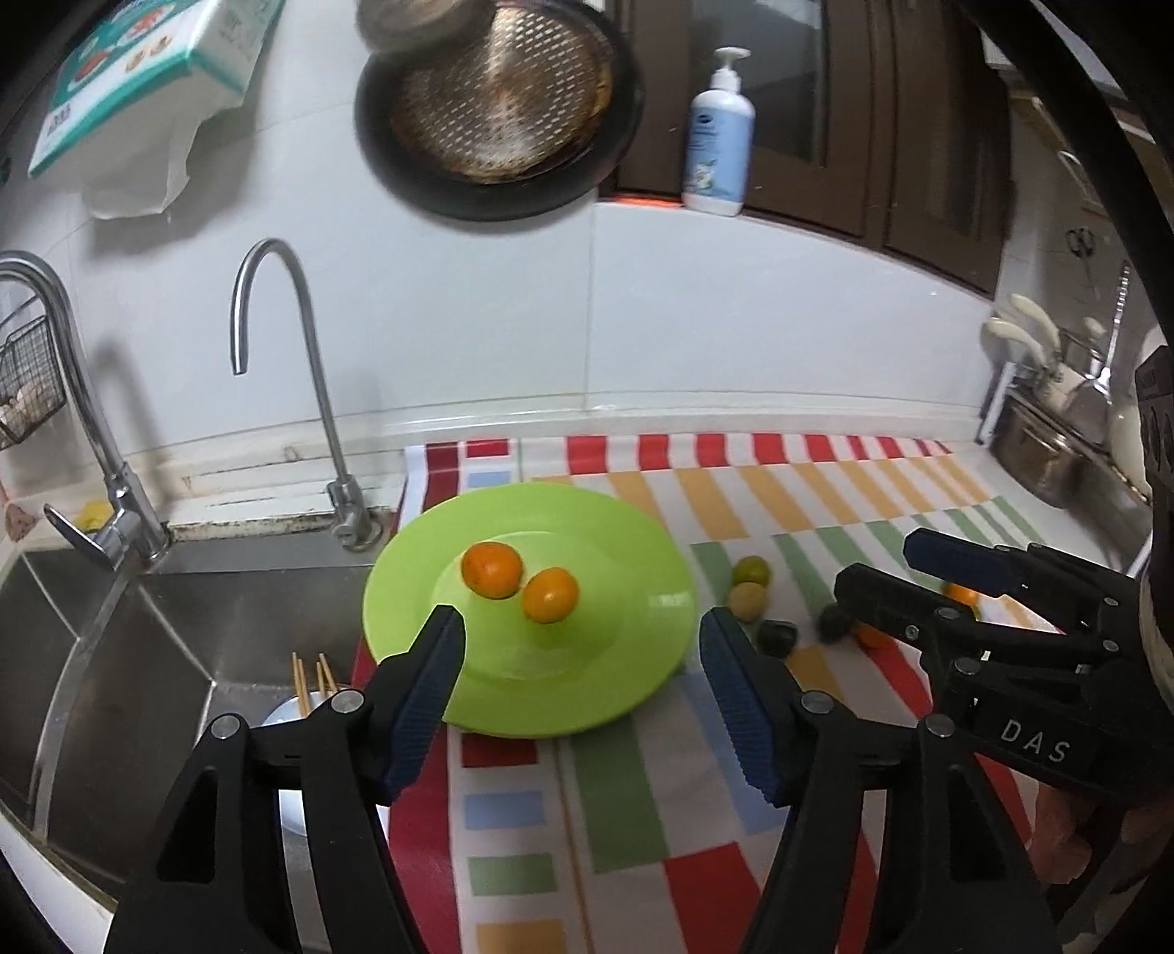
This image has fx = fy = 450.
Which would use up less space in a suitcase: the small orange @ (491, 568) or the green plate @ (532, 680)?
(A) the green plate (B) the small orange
B
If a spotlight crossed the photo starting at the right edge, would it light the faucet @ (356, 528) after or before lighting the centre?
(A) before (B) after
B
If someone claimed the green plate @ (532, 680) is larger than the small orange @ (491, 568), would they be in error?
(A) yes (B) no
B
